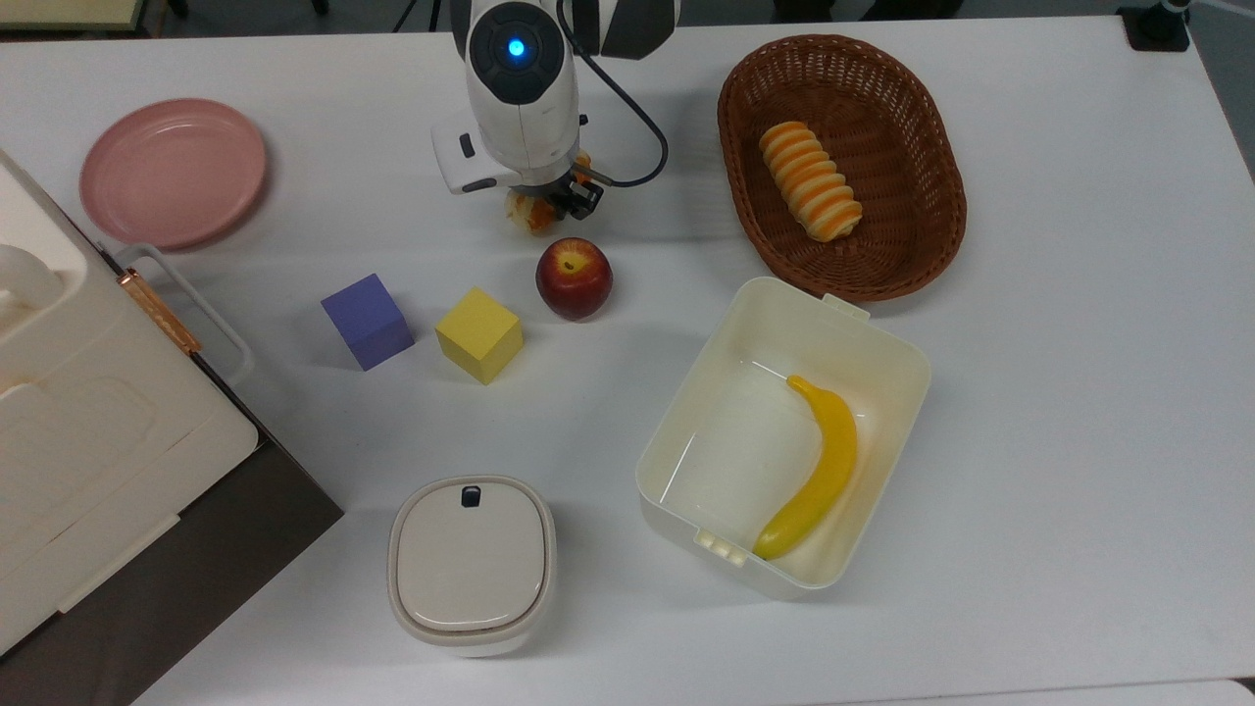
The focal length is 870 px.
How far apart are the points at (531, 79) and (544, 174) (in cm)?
14.4
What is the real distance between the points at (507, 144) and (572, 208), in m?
0.235
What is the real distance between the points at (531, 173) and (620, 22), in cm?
14.8
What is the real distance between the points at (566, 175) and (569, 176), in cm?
1.2
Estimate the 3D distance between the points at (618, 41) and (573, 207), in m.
0.251
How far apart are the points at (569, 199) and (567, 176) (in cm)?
9.2
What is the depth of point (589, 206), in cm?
88.1
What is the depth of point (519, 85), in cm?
63.2
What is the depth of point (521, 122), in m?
0.656
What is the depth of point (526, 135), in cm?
67.8
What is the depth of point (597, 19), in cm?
68.7
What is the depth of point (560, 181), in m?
0.834
